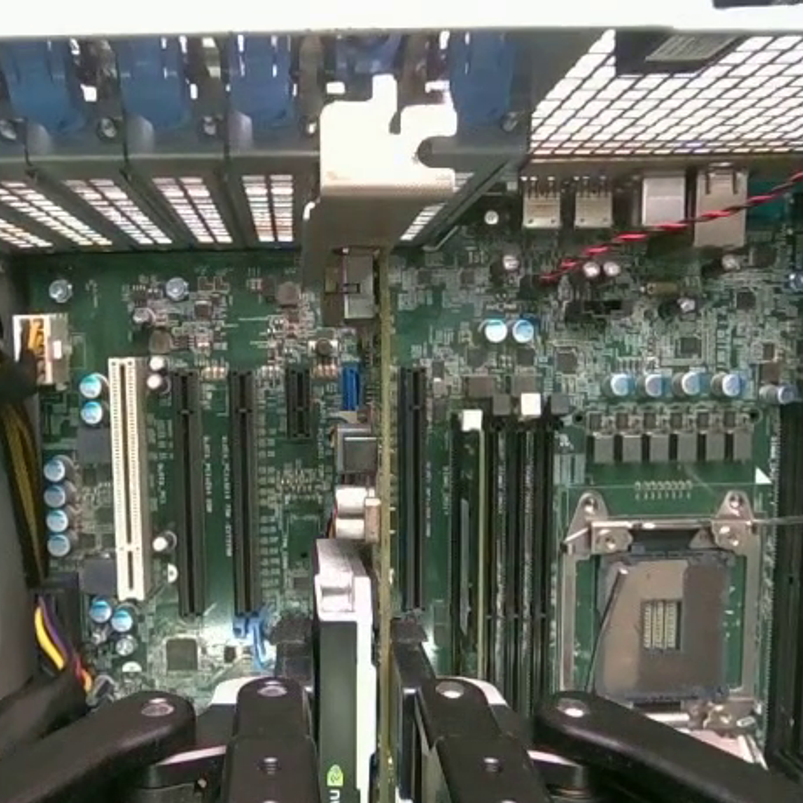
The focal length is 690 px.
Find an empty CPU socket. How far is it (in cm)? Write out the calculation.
Position in the image: (660, 620)
Endpoints: (662, 700), (667, 553)
Size in the image = √((667 - 662)² + (700 - 553)²) = 147 px
Actual size ≈ 5.8 cm
Depth = focal length × actual size / size in the image = 690 × 5.8 / 147 = 27.2 cm
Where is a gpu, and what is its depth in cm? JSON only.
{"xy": [343, 613], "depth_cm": 13.5}
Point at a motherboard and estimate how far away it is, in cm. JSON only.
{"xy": [207, 315], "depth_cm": 24.9}
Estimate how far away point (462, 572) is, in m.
0.257
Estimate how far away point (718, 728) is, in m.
0.261
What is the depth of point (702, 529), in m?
0.257
